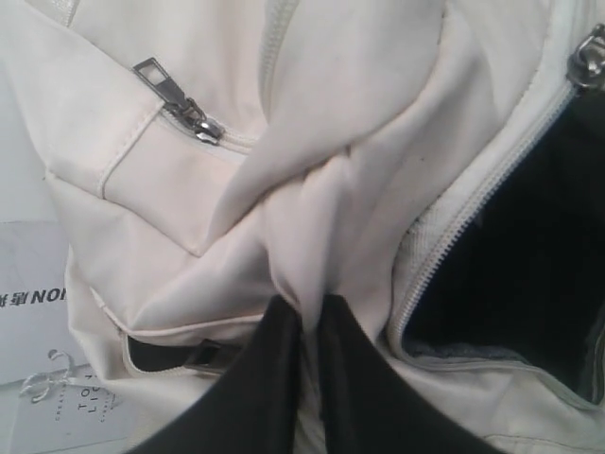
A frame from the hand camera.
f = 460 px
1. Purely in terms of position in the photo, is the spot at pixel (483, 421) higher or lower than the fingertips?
The spot at pixel (483, 421) is lower in the photo.
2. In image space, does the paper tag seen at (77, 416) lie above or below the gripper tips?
The paper tag seen at (77, 416) appears below the gripper tips in the frame.
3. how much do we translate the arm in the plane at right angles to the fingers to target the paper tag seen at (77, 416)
The offset is 10.9 cm left and 10.1 cm down.
